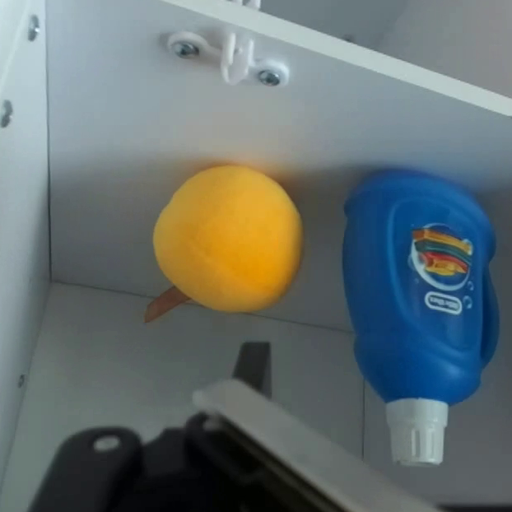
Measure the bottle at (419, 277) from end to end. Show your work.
Real span ≈ 12.4 cm
Edges: (415, 171), (427, 465)
Span in the image = √((427 - 415)² + (465 - 171)²) = 294 px
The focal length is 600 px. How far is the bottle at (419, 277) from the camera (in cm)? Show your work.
Depth = focal length × real span / span in the image = 600 × 12.4 / 294 = 25.3 cm
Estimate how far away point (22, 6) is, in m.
0.17
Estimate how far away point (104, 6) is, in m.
0.19
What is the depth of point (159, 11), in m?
0.20
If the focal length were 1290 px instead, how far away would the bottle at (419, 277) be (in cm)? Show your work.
Depth = focal length × real span / span in the image = 1290 × 12.4 / 294 = 54.4 cm
